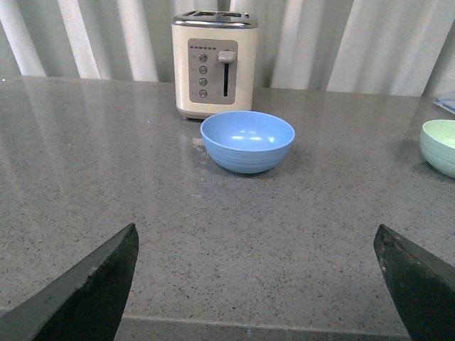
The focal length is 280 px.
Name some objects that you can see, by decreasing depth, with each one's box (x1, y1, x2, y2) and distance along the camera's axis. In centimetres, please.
- white curtain: [0, 0, 455, 97]; 72.2 cm
- cream toaster: [172, 11, 258, 119]; 47.3 cm
- light green bowl: [420, 119, 455, 178]; 46.6 cm
- blue bowl: [200, 111, 295, 173]; 46.5 cm

